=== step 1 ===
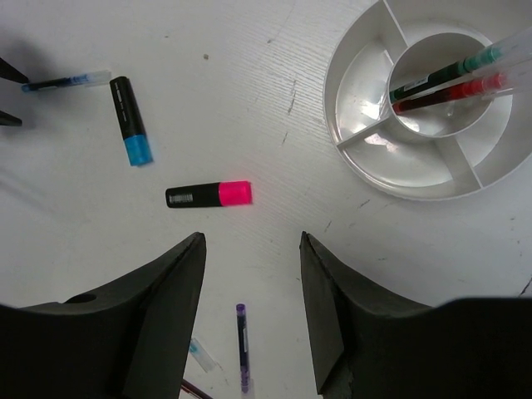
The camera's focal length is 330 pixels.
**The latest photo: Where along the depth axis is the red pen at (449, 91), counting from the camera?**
~20.6 cm

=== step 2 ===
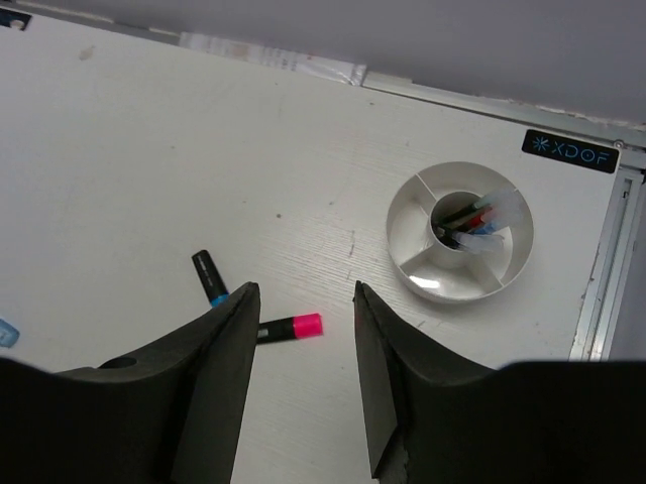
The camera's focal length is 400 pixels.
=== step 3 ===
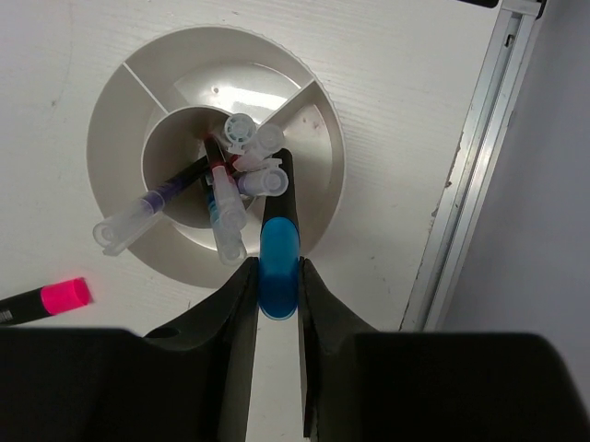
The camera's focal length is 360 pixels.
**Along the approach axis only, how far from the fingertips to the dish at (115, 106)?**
~10.5 cm

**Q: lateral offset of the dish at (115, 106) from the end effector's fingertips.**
10.0 cm to the left

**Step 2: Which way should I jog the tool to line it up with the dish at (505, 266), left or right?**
Right

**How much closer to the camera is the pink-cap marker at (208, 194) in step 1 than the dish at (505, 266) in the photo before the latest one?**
8.2 cm

